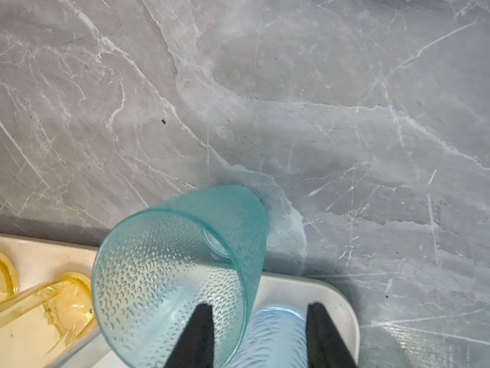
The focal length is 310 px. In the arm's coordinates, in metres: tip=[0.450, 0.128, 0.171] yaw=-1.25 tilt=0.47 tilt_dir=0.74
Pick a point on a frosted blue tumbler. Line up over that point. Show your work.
Frosted blue tumbler: pixel (184, 253)
Going straight down, the gripper lands at: (301, 200)
Error right in the image ~ -0.045 m
Error up in the image ~ 0.000 m
Image right, in the arm's axes = (cos(yaw), sin(yaw)) = (cos(-1.25), sin(-1.25)) = (0.315, -0.949)
Image up, in the arm's axes = (-sin(yaw), cos(yaw)) = (0.949, 0.315)
Move = error right * image right + error up * image up = -0.045 * (0.315, -0.949) + 0.000 * (0.949, 0.315) = (-0.014, 0.043) m
Goal = tip + move = (0.450, 0.128) + (-0.014, 0.043) = (0.436, 0.171) m
Distance to move = sqrt((-0.014)**2 + 0.043**2) = 0.045 m
Lined up before moving (within 0.02 m)? 0.045 >= 0.02, so no
